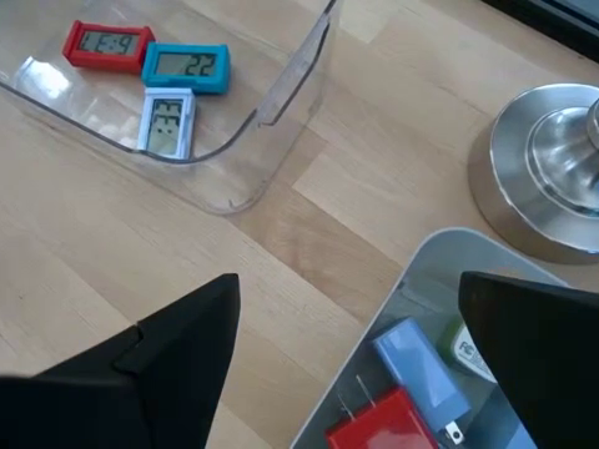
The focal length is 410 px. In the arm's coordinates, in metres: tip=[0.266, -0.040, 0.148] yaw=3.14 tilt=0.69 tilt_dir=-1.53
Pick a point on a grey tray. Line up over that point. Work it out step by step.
Grey tray: pixel (449, 270)
Where the gripper would land: (342, 332)
Gap right in the picture ≈ 0.061 m
Gap up in the picture ≈ 0.031 m
Picture right, in the arm's axes = (cos(yaw), sin(yaw)) = (cos(3.14), sin(3.14)) = (-1.000, 0.002)
Picture up, in the arm's axes = (-sin(yaw), cos(yaw)) = (-0.002, -1.000)
Move = gap right × picture right + gap up × picture up = 0.061 × (-1.000, 0.002) + 0.031 × (-0.002, -1.000) = (-0.061, -0.031) m
New position = tip + move = (0.266, -0.040) + (-0.061, -0.031) = (0.205, -0.071) m
Length of the move = √((-0.061)² + (-0.031)²) = 0.068 m
Already lined up (within 0.02 m)? 0.068 ≥ 0.02, so no
